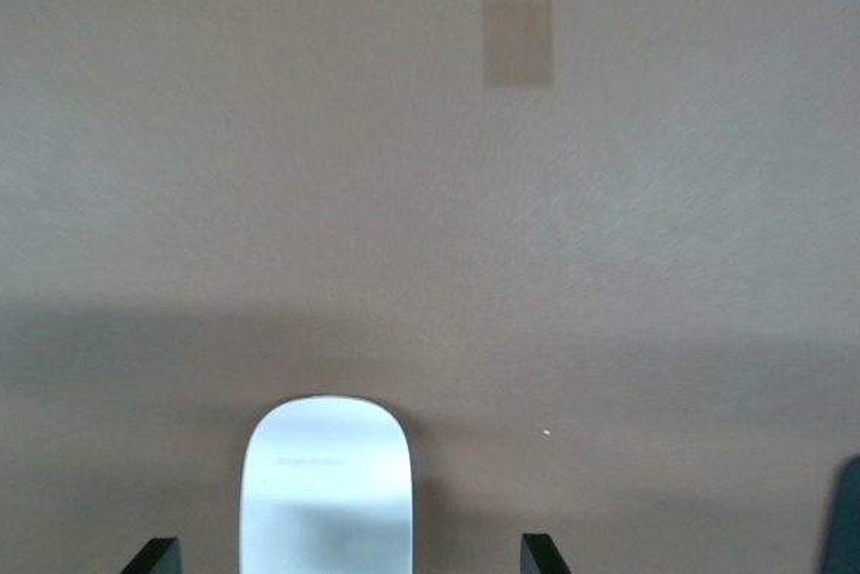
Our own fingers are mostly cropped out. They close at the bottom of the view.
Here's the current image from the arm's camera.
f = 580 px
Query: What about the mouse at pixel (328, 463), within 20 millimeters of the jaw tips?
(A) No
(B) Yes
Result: (A)
